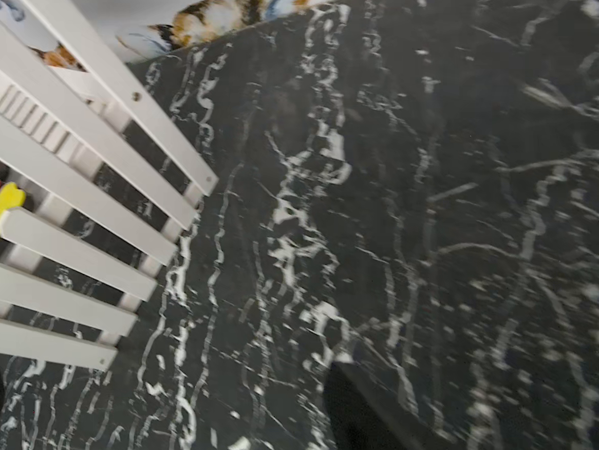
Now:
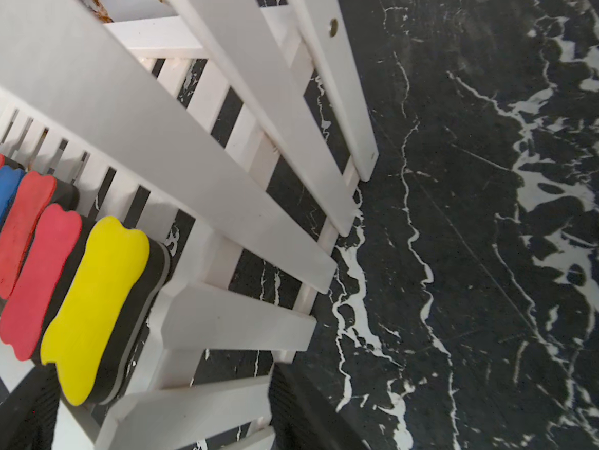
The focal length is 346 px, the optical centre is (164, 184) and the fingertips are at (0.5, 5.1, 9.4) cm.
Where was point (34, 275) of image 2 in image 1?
out of view
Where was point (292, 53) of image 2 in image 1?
[107, 107]
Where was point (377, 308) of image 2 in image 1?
[189, 276]
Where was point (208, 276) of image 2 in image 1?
[44, 214]
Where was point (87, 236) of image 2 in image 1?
out of view
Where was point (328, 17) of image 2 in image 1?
[129, 91]
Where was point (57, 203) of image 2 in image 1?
out of view
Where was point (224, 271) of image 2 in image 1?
[57, 215]
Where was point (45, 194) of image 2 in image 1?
out of view
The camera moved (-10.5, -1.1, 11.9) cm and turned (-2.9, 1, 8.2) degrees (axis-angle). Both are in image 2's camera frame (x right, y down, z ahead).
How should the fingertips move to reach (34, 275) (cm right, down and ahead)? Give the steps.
Match in image 1: out of view, so can't triangulate
Depth ~ 18.9 cm
Right of the camera ~ -7.1 cm
Down from the camera ~ 4.6 cm
Offset = (right, down, depth) - fingertips = (-7.1, 4.6, 18.9) - (0.5, 5.1, 9.4) = (-7.6, -0.5, 9.5) cm
Is that point where the fingertips would close? no
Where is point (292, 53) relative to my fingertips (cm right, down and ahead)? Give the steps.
Match in image 1: (107, 107)
Lens distortion: small
With the camera's turn undone = (107, 107) rotated by (2.9, -1, -8.2) degrees = (88, 98)
Parallax in x = 88 - 292 = -204 px
Pixels from centre = 88 - 164 = -76 px
Depth = (focal length * move right - pixels from centre * move ahead) / parallax = (346 * (-10.5) - (-76) * 11.9) / (-204) = (-3633 - (-904.4)) / (-204) = -2728.6 / (-204) = 13.4 cm
Right of the camera ~ 5.0 cm
Down from the camera ~ -4.8 cm
Offset = (right, down, depth) - fingertips = (5.0, -4.8, 13.4) - (0.5, 5.1, 9.4) = (4.5, -9.9, 4.0) cm
Is that point where the fingertips would close? no
